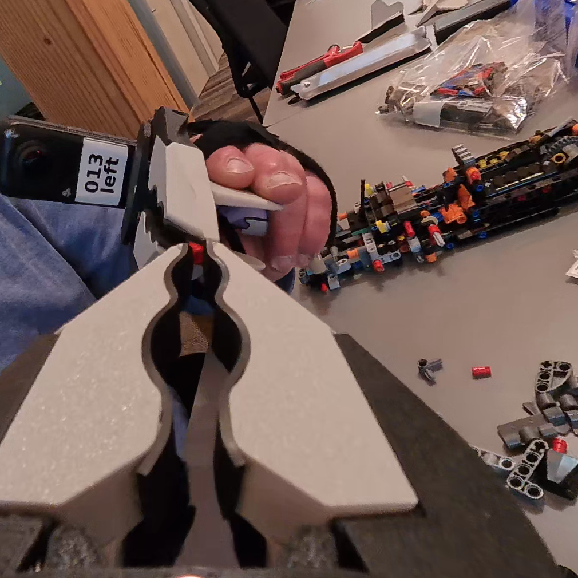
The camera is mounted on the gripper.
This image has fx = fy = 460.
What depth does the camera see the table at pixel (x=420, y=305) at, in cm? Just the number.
38.1

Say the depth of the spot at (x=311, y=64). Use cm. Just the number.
89.2

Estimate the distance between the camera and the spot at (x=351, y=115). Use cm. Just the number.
70.3

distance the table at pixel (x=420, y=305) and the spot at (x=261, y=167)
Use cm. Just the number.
21.1

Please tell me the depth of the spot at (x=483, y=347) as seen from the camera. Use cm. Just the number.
33.4

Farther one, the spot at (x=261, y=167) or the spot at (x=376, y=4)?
spot at (x=376, y=4)

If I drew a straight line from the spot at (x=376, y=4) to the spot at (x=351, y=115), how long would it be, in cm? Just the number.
35.4

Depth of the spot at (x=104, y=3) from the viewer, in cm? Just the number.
67.0

